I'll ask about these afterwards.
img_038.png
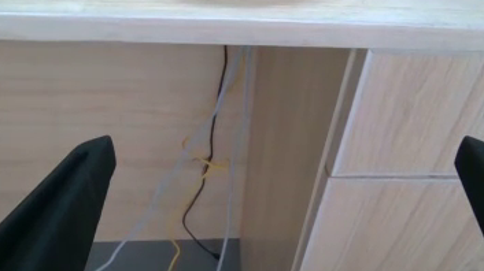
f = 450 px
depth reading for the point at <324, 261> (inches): 19.2
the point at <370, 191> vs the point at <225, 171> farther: point at <225, 171>
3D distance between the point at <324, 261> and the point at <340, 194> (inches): 4.7
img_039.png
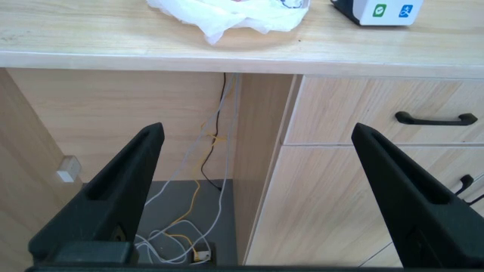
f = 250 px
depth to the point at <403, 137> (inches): 16.1
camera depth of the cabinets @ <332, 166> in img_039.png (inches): 17.8
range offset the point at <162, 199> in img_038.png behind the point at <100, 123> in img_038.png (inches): 7.3
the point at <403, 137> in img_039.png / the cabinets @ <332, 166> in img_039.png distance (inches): 4.7
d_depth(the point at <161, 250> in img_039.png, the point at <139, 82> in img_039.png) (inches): 8.7
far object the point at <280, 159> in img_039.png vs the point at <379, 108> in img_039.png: point at <280, 159> in img_039.png
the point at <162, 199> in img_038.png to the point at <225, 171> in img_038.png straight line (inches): 7.7
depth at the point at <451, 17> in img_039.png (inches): 16.9
